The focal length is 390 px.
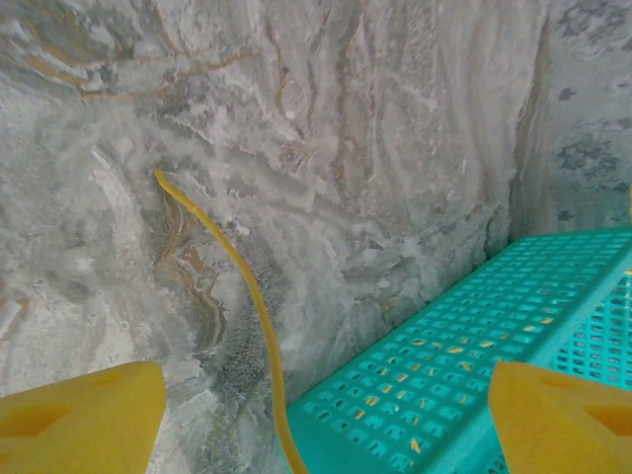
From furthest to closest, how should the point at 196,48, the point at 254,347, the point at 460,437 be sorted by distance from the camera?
the point at 254,347, the point at 196,48, the point at 460,437

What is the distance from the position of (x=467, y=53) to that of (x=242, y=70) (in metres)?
0.179

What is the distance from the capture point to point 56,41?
0.136 meters

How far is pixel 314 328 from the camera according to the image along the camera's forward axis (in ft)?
0.746

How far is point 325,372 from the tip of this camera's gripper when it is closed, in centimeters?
15.2

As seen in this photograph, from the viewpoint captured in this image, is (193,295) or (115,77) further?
(193,295)

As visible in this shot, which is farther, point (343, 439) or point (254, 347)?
point (254, 347)

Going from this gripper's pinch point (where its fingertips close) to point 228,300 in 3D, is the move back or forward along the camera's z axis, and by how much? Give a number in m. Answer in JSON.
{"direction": "forward", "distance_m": 0.099}

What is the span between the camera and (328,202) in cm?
22.0

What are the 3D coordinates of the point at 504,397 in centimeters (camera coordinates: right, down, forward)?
(4.2, 3.6, 8.7)

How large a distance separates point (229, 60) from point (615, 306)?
1.194 ft

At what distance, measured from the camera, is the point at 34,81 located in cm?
13.4

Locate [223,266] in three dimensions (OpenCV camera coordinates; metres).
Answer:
(-0.047, 0.014, 0.187)

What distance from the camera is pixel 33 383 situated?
147mm

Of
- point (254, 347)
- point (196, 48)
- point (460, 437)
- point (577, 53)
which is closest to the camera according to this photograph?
point (460, 437)

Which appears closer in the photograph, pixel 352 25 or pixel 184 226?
pixel 184 226

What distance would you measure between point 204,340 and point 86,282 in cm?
6.0

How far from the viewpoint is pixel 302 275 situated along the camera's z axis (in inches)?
8.53

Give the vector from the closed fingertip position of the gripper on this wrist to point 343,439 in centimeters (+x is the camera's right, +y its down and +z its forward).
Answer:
(0.9, 5.5, 7.9)

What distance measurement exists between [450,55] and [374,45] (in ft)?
0.240

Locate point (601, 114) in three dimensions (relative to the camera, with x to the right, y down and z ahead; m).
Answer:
(0.243, -0.107, 0.331)

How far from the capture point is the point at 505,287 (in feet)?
0.841

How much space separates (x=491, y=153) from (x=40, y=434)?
32.5 centimetres

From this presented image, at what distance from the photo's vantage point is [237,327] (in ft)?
0.646

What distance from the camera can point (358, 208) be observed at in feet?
0.768

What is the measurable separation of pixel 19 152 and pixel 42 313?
60 millimetres

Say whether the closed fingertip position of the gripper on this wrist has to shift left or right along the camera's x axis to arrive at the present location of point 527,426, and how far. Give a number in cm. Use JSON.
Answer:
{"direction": "right", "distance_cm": 4.1}
